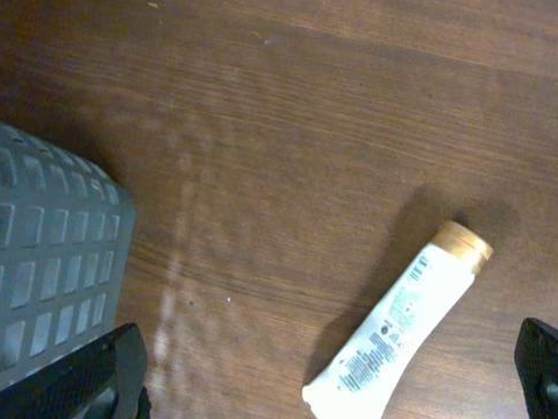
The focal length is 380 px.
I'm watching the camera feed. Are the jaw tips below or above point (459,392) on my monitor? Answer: Above.
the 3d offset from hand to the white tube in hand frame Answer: 0.6 in right / 7.9 in down / 5.7 in forward.
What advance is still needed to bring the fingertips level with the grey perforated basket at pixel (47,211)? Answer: 5.5 in.
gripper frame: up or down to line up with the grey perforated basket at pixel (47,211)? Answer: Down.
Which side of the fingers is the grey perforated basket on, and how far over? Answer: 7.1 in left.
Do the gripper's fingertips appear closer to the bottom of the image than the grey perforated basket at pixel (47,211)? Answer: Yes.
